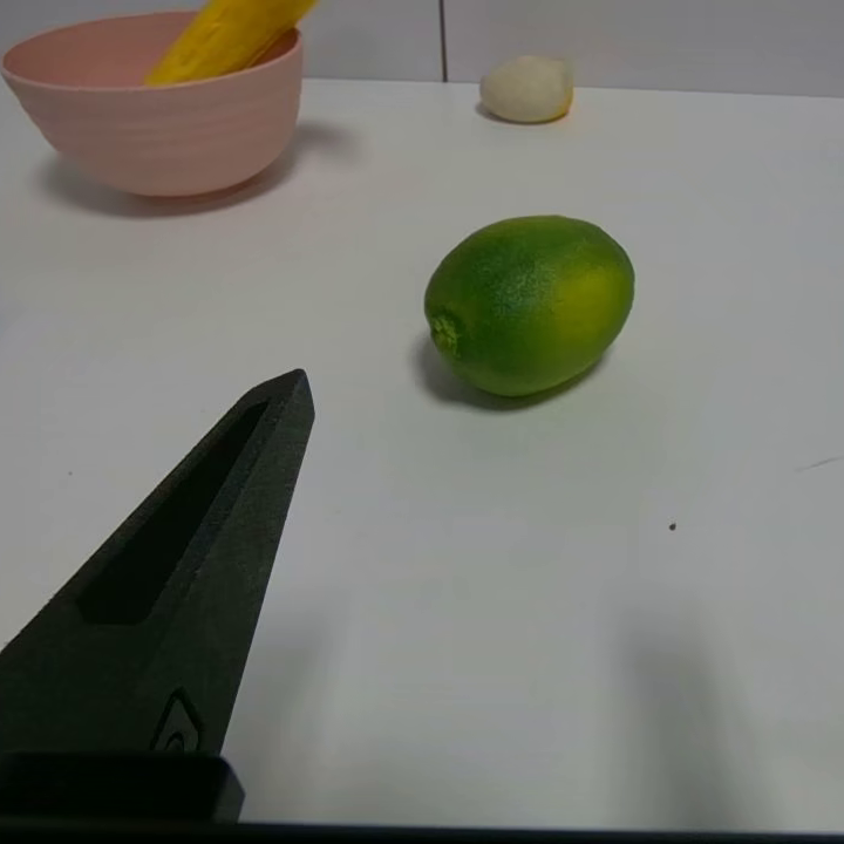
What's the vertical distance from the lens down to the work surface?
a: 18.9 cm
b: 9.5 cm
a
